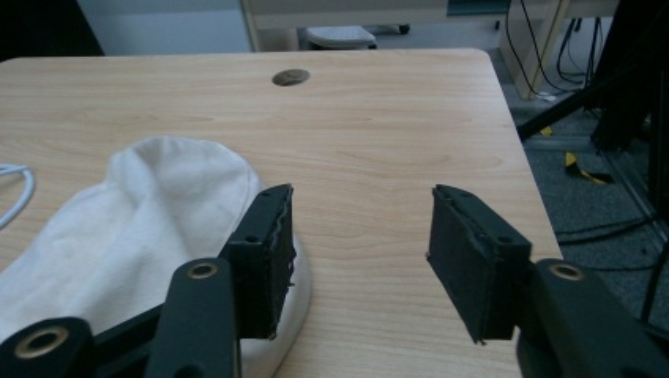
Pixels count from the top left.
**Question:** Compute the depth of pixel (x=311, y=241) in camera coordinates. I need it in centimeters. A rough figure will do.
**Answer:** 24 cm

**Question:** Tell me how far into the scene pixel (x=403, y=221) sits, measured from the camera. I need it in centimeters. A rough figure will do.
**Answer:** 25 cm

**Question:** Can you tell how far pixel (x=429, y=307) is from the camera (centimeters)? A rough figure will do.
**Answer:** 20 cm

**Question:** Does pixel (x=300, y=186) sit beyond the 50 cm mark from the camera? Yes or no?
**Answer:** No

